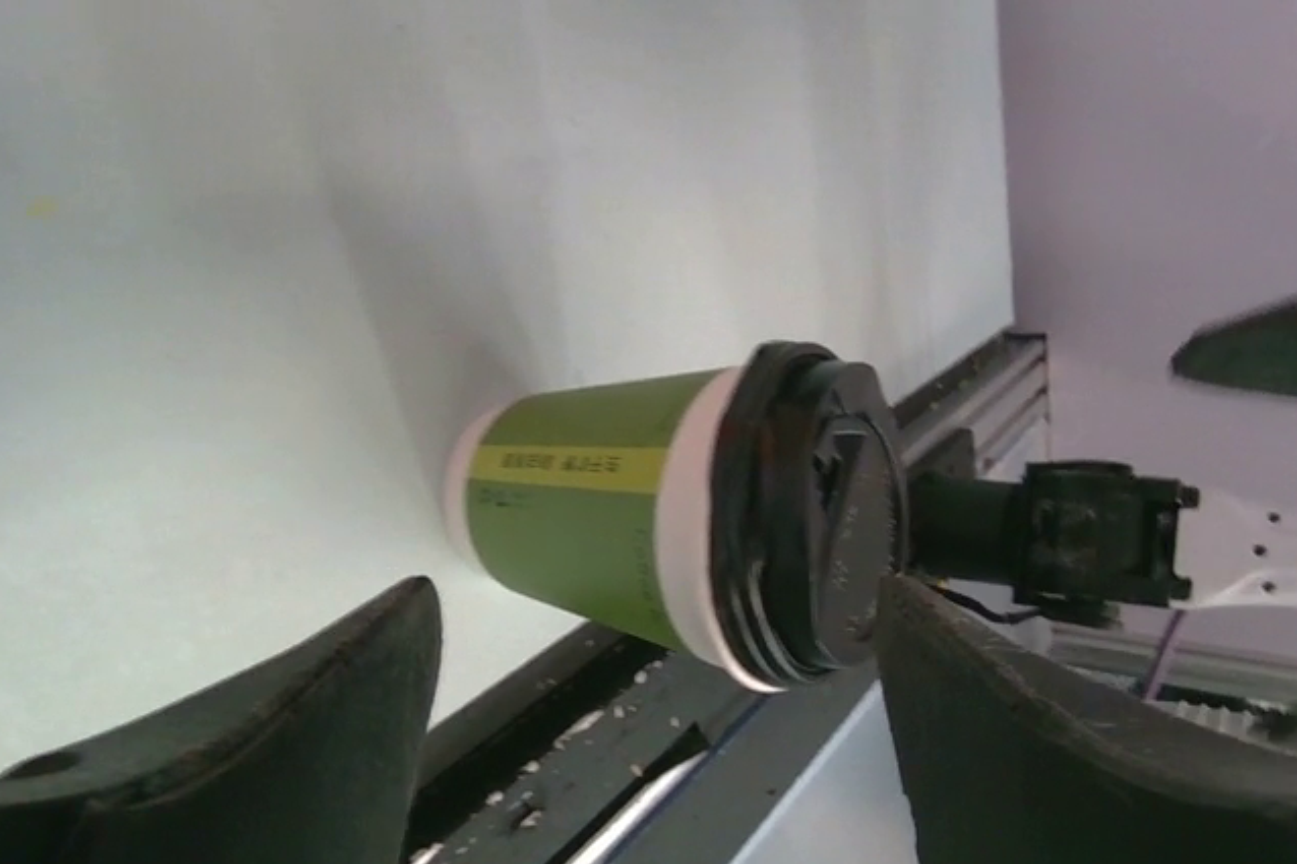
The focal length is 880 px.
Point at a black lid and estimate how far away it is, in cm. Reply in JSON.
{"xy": [808, 523], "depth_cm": 20.2}
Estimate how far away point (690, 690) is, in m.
0.382
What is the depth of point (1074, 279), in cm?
73.5
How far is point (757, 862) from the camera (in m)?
0.432
